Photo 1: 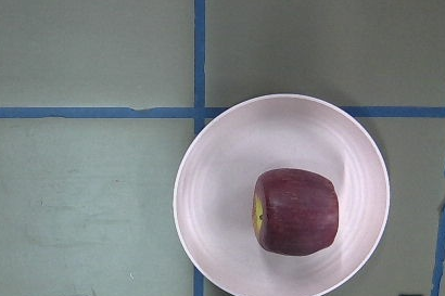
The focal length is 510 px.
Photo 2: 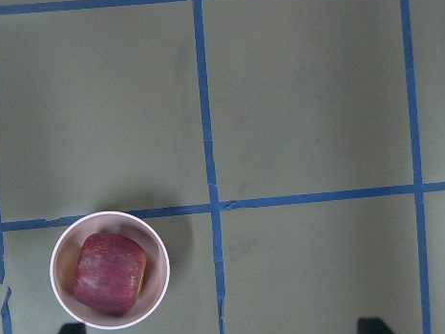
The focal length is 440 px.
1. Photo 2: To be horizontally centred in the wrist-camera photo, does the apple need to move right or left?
right
